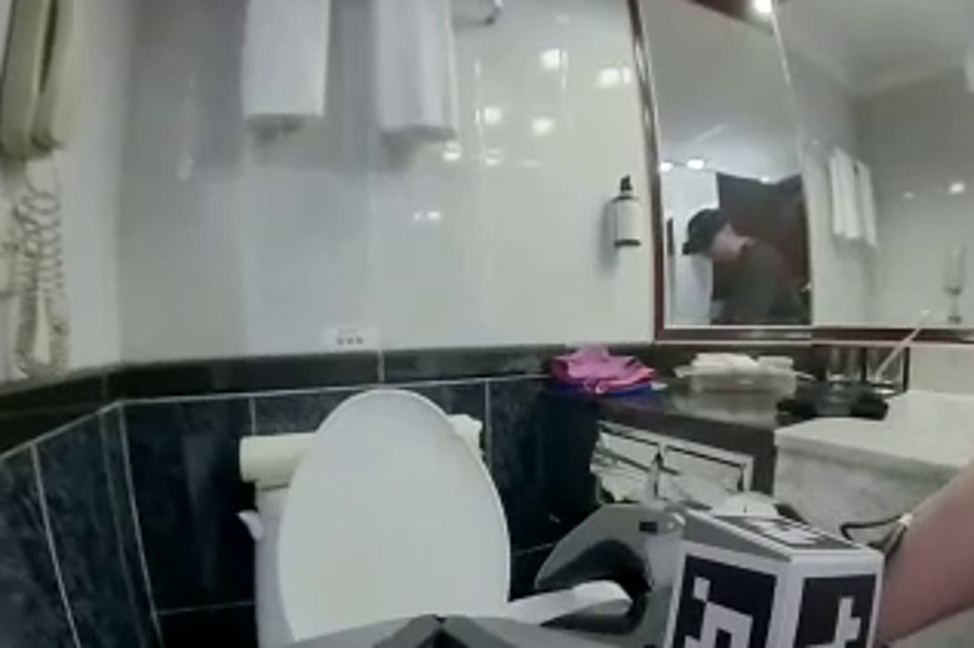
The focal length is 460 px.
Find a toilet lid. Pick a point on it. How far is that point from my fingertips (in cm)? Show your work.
Where the fingertips would meet: pixel (470, 599), depth ≈ 11.0 cm
Toilet lid: pixel (391, 529), depth ≈ 66.7 cm
Forward = object depth - fingertip depth = 66.7 - 11.0 = 55.7 cm
Right of the fingertips ≈ -7.7 cm
Down from the fingertips ≈ 15.9 cm
Total distance = √(forward² + right² + down²) = √(55.7² + (-7.7)² + 15.9²) = 58.4 cm
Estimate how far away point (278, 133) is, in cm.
75.3
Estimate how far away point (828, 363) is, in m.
0.872
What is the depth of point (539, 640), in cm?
9.5
